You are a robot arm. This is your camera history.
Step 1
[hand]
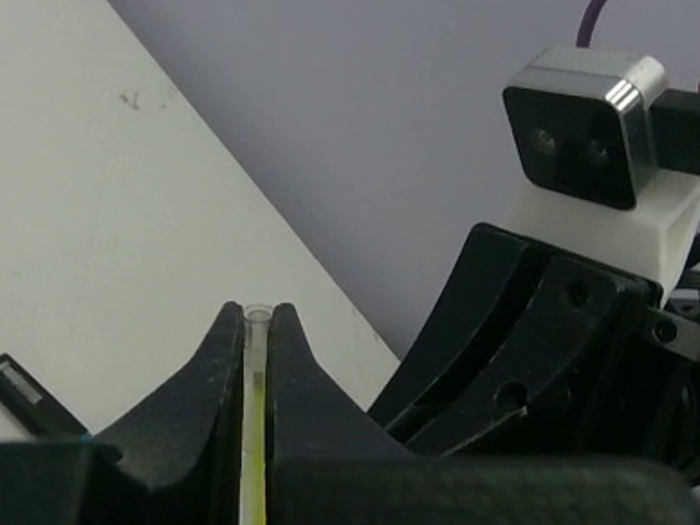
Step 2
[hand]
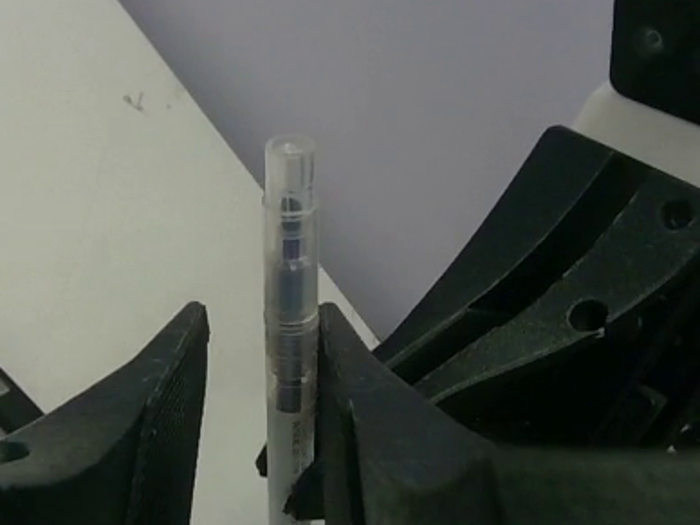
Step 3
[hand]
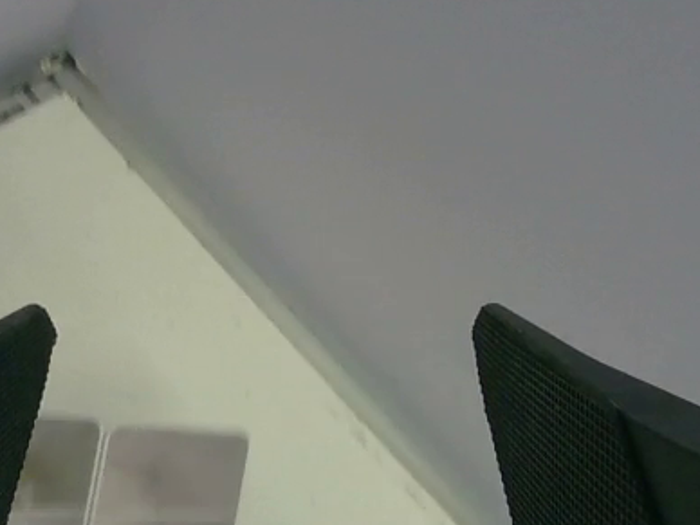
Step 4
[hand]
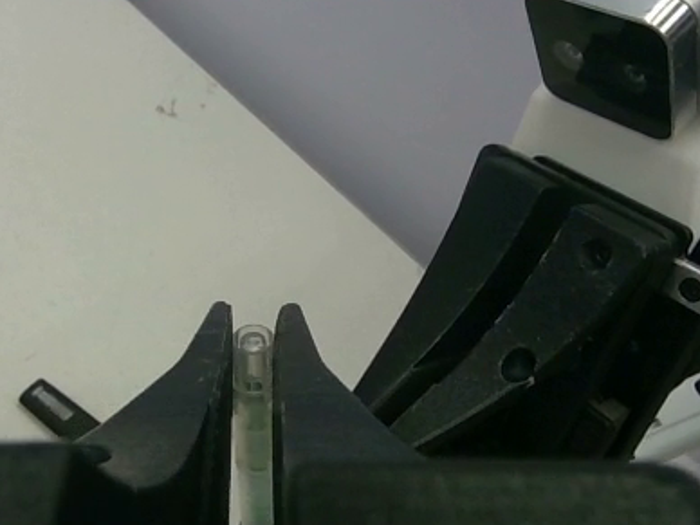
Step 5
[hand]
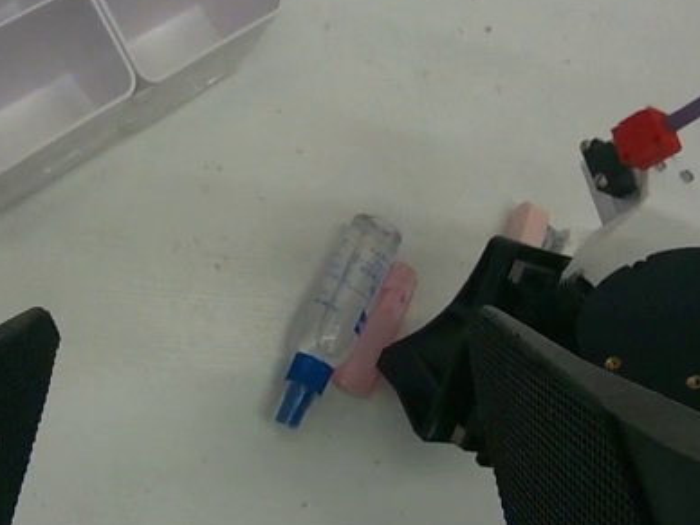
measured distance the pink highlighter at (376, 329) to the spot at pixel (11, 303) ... 199 millimeters.
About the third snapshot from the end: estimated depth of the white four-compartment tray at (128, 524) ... 411 millimeters.
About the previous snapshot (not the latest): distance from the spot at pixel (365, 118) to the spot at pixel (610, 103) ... 626 millimeters.
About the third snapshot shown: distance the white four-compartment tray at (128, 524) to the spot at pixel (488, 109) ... 357 millimeters.
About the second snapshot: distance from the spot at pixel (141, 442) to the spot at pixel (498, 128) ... 677 millimeters.
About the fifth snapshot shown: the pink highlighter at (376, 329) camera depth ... 413 millimeters.
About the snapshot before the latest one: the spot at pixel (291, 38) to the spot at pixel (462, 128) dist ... 230 millimeters.
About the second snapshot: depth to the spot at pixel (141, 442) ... 82 millimeters.
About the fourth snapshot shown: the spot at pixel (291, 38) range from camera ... 806 millimeters.
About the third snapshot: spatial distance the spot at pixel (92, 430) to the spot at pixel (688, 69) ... 408 millimeters.
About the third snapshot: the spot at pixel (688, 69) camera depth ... 419 millimeters.
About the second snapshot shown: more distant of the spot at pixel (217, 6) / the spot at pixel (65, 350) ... The spot at pixel (217, 6).
